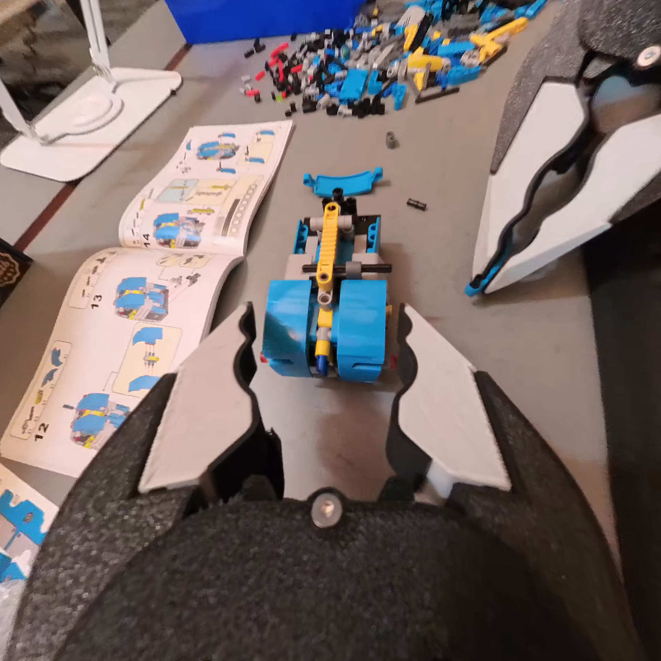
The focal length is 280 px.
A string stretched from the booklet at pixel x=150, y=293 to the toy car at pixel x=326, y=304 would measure 0.155 m.
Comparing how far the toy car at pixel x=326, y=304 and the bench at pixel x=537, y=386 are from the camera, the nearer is the toy car.
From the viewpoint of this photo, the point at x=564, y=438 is 0.154 m away.
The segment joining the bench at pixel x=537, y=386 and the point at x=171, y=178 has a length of 0.368 m.
